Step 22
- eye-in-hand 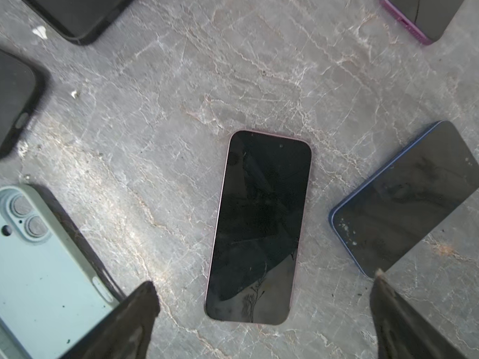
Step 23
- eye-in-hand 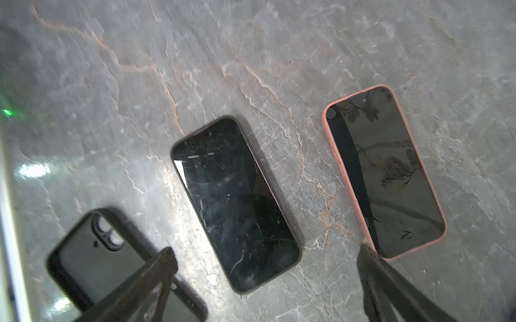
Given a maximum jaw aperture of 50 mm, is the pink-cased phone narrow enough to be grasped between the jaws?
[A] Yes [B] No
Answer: [B]
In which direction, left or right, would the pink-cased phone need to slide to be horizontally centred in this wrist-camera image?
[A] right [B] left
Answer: [B]
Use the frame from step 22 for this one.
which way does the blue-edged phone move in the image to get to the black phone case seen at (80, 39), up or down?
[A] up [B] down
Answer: [A]
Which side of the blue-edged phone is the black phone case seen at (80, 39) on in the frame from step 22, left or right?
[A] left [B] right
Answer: [A]
